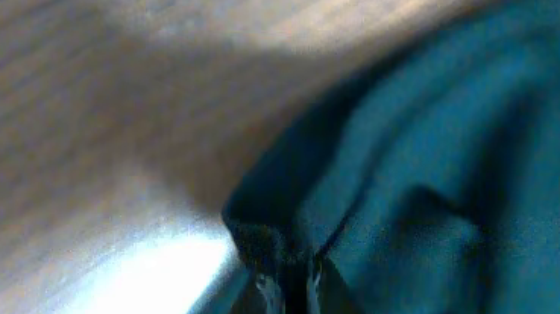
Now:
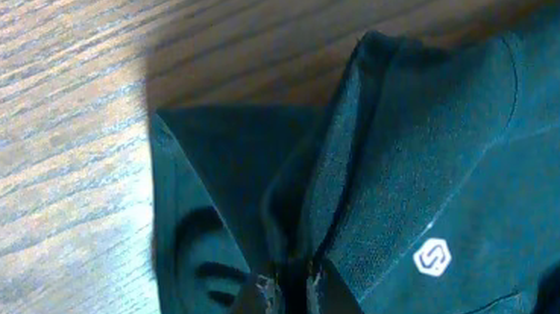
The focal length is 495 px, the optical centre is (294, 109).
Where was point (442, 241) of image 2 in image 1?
out of view
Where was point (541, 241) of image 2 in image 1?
out of view
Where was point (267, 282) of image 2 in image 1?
on the gripper
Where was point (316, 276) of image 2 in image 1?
on the gripper
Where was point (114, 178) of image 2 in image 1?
out of view
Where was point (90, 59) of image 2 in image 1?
out of view
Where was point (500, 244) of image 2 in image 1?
out of view
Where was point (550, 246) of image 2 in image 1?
out of view
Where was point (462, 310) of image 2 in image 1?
out of view
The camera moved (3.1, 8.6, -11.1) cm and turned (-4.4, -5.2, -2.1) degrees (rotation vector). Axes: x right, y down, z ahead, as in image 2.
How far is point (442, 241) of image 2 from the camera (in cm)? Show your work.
In image 1: out of view, so can't triangulate
Depth ≈ 28.4 cm
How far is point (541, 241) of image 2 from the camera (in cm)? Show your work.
In image 1: out of view, so can't triangulate
Depth ≈ 29.9 cm
